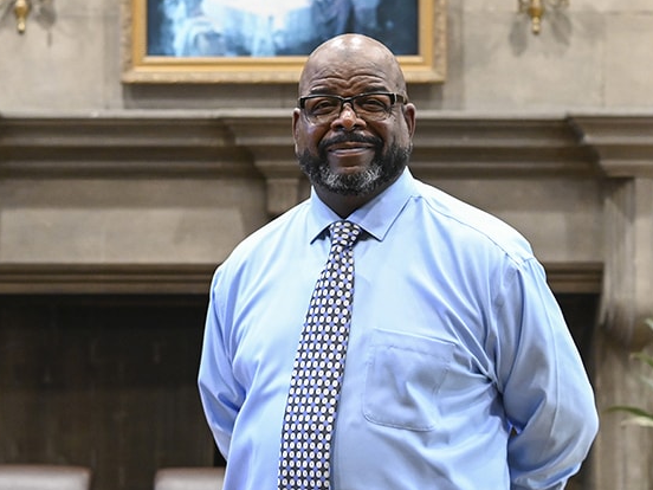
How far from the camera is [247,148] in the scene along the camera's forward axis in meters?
4.51

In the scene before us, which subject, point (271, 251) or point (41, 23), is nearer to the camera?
point (271, 251)

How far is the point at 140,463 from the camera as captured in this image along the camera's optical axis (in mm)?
4929

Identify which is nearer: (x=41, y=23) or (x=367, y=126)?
(x=367, y=126)

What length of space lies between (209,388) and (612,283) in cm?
259

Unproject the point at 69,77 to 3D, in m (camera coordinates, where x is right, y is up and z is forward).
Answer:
(-0.85, 0.55, 4.59)

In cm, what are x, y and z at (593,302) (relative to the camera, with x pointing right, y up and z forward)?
(91, -20, 482)

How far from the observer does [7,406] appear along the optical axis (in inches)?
192

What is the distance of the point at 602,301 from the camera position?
4628 millimetres

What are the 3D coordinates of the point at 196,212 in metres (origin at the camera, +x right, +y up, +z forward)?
(-0.43, 0.11, 4.59)

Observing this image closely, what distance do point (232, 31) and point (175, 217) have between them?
65cm

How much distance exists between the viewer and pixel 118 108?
181 inches

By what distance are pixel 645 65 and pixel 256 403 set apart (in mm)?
2988

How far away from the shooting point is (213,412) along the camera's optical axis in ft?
7.54

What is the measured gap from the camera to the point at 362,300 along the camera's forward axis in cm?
194

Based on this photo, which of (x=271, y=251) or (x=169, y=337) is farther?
(x=169, y=337)

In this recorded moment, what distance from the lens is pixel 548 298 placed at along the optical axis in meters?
2.00

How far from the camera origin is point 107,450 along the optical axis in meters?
4.92

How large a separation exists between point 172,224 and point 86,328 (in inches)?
24.2

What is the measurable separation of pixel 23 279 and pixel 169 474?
37.8 inches

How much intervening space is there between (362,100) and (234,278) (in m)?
0.36
